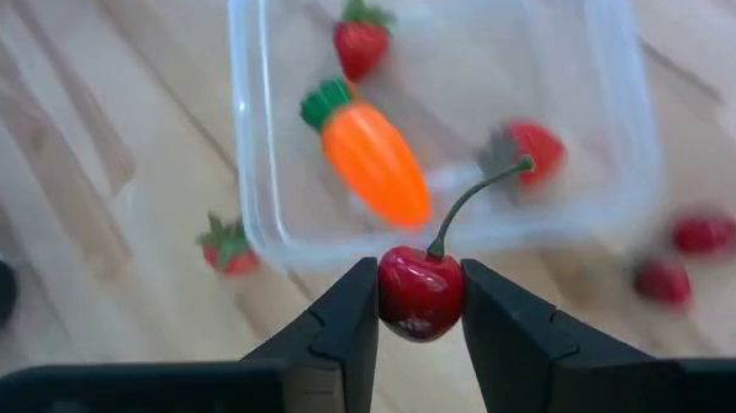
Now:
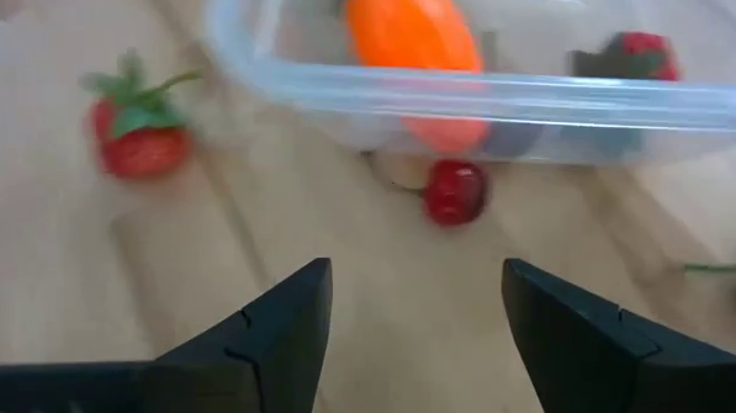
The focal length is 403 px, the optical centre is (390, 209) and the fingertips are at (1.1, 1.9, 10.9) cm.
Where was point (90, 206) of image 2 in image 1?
[219, 292]
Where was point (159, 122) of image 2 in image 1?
[240, 245]
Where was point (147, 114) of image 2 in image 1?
[231, 244]
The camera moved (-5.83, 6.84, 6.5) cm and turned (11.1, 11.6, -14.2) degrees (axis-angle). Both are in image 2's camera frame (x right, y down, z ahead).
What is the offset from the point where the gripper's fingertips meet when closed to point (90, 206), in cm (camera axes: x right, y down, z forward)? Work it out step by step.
Match in image 1: (219, 292)
Lens distortion: small
Corrected for the turn = (219, 292) rotated by (-11.1, -11.6, 14.2) degrees = (70, 328)
Disparity in y = 328 - 206 = 122 px
Pixels from centre = 328 - 209 = 119 px
Depth = (focal length × move down - pixels from centre × move ahead) / disparity = (403 × 6.84 - 119 × 6.5) / 122 = (2756.52 - 773.5) / 122 = 1983.02 / 122 = 16.3 cm
Right of the camera ≈ -12.3 cm
Down from the camera ≈ -0.1 cm
From the fingertips = (right, down, depth) - fingertips = (-12.3, -0.1, 16.3) - (1.1, 1.9, 10.9) = (-13.4, -2.0, 5.4) cm
Between the fingers? no
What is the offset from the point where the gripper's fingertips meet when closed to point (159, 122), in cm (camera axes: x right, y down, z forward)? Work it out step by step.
Match in image 1: (240, 245)
Lens distortion: small
Corrected for the turn = (240, 245) rotated by (-11.1, -11.6, 14.2) degrees = (117, 279)
Disparity in y = 279 - 122 = 157 px
Pixels from centre = 279 - 209 = 70 px
Depth = (focal length × move down - pixels from centre × move ahead) / disparity = (403 × 6.84 - 70 × 6.5) / 157 = (2756.52 - 455) / 157 = 2301.52 / 157 = 14.7 cm
Right of the camera = (x - centre x) × depth / focal length = (159 - 390) × 14.7 / 403 = -8.4 cm
Down from the camera = (y - centre y) × depth / focal length = (122 - 209) × 14.7 / 403 = -3.2 cm
From the fingertips = (right, down, depth) - fingertips = (-8.4, -3.2, 14.7) - (1.1, 1.9, 10.9) = (-9.5, -5.1, 3.8) cm
Between the fingers? no
